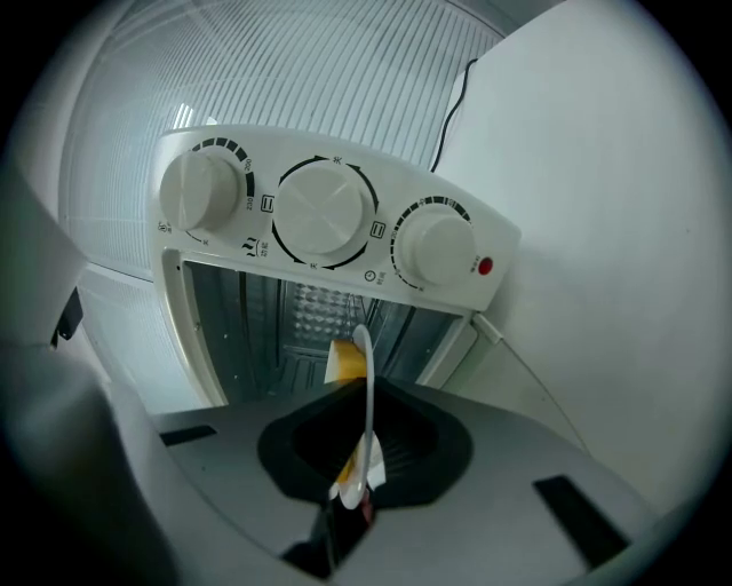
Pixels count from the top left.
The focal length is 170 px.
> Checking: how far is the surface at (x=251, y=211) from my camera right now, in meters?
Approximately 0.087 m
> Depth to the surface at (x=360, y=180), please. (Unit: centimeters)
Approximately 9.1 cm
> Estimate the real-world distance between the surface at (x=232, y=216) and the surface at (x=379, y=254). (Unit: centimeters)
Approximately 9.7 cm
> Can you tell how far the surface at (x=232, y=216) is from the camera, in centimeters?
Approximately 8.6 cm
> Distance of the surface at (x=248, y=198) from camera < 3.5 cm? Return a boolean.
False
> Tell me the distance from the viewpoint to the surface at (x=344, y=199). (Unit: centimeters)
Approximately 9.1 cm
